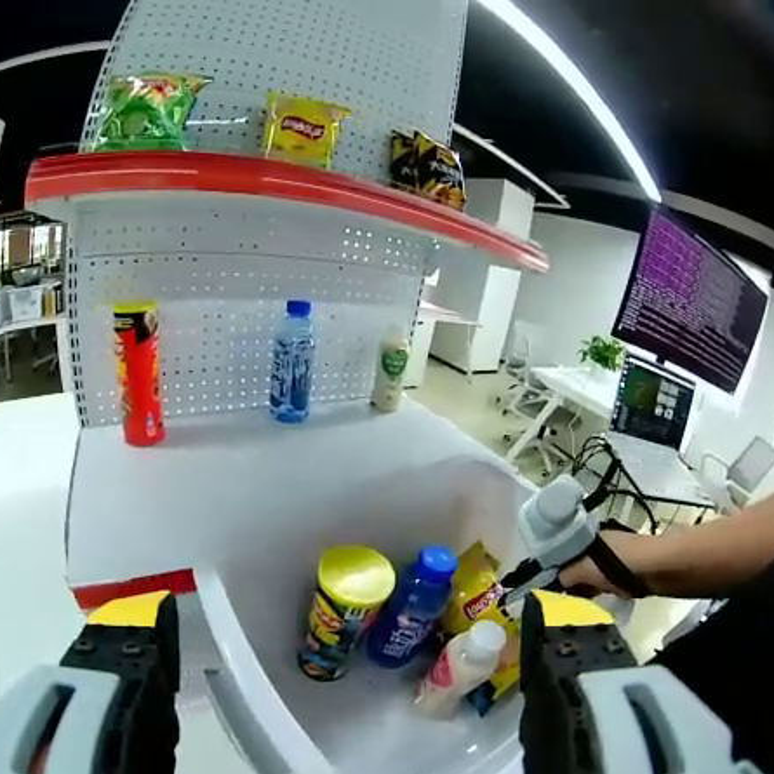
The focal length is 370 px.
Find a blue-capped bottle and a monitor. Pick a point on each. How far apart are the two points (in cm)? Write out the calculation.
Blue-capped bottle: pixel (293, 357), depth ~ 58.4 cm
Monitor: pixel (653, 407), depth ~ 77.5 cm
Offset in the image plane ~ 95.6 cm
Depth offset = 77.5 - 58.4 = 19.1 cm
Straight-line distance = sqrt(offset in the image plane**2 + depth offset**2) = sqrt(95.6**2 + 19.1**2) = 97.5 cm
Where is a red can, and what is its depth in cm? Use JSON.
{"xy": [134, 320], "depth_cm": 41.0}
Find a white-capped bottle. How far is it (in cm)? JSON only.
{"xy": [467, 661], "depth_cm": 29.0}
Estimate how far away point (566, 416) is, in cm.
237.0
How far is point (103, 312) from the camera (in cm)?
46.8
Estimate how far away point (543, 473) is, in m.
2.467
